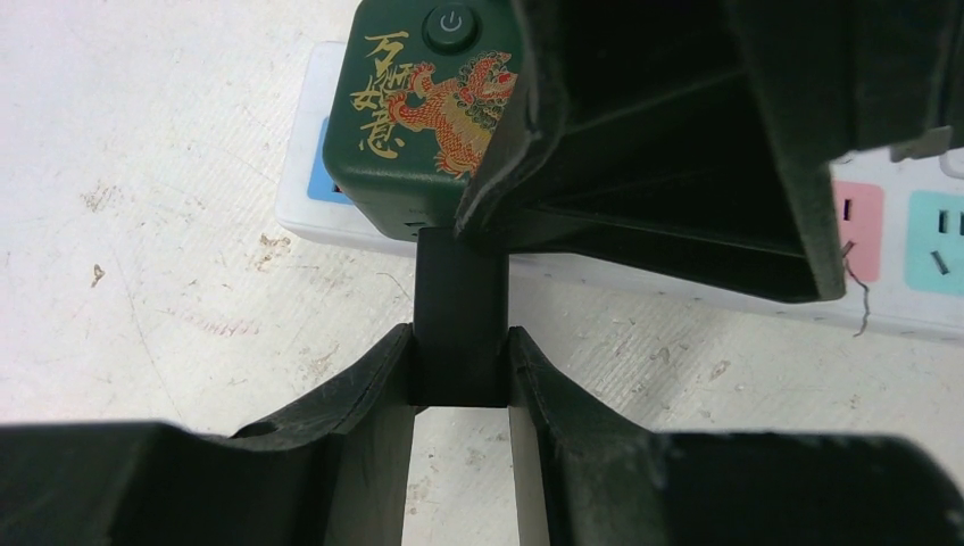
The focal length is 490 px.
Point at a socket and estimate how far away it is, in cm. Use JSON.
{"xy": [935, 211], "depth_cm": 16.3}
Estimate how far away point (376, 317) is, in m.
0.227
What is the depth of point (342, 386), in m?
0.091
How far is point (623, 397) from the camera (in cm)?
21.4
